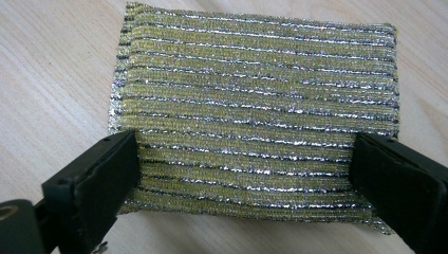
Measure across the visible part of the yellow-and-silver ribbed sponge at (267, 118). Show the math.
Real size ≈ 10.9 cm
Edge pixels: (111, 105), (398, 129)
Size in the image = √((398 − 111)² + (129 − 105)²) = 288 px
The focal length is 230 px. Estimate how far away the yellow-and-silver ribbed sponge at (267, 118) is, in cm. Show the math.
Depth = focal length × real size / size in the image = 230 × 10.9 / 288 = 8.7 cm
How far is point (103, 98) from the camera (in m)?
0.11
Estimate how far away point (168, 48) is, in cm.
9.3
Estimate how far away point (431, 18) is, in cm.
11.8
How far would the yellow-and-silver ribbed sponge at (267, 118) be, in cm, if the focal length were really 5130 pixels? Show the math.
Depth = focal length × real size / size in the image = 5130 × 10.9 / 288 = 194.2 cm
